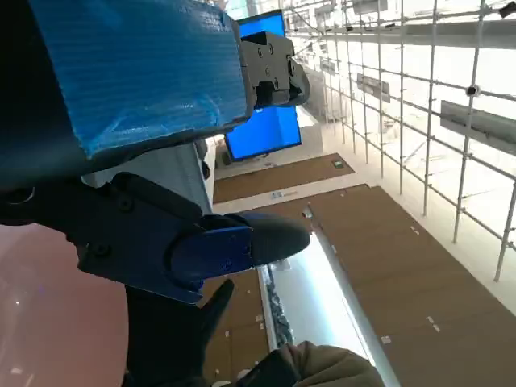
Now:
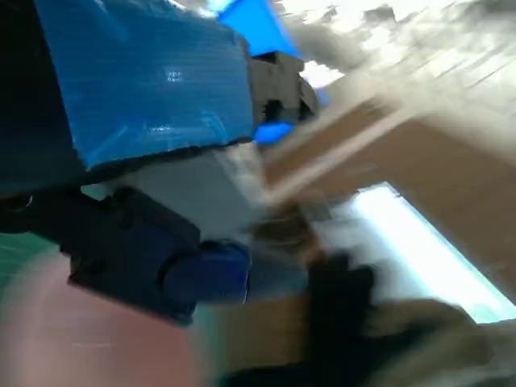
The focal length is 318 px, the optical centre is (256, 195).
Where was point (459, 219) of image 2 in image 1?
[367, 287]
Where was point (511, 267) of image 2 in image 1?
[394, 343]
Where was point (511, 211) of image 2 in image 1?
[410, 295]
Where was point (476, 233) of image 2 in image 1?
[377, 304]
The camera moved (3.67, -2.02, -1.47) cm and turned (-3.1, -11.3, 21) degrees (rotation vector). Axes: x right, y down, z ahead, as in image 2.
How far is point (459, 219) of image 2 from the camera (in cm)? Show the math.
Match in image 1: (367, 287)
Lens distortion: small
With the camera's turn undone = (367, 287) rotated by (3.1, 11.3, -21) degrees = (467, 216)
Disparity in x = 467 − 459 = 8 px, too small to triangulate
Depth by eye ≈ 230.2 cm
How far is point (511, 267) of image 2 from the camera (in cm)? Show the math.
Match in image 1: (394, 343)
Lens distortion: small
With the camera's turn undone = (394, 343) rotated by (3.1, 11.3, -21) degrees = (520, 263)
Disparity in x = 520 − 511 = 9 px, too small to triangulate
Depth by eye ≈ 192.4 cm
